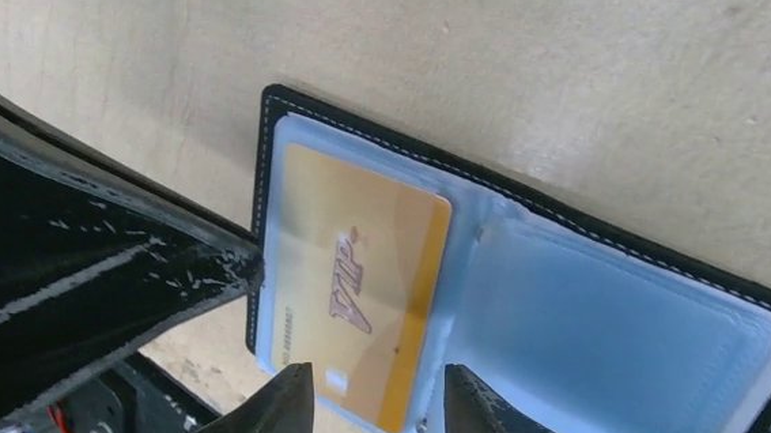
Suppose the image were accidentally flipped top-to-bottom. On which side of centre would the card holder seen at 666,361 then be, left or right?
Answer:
right
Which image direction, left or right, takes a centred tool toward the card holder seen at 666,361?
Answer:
right
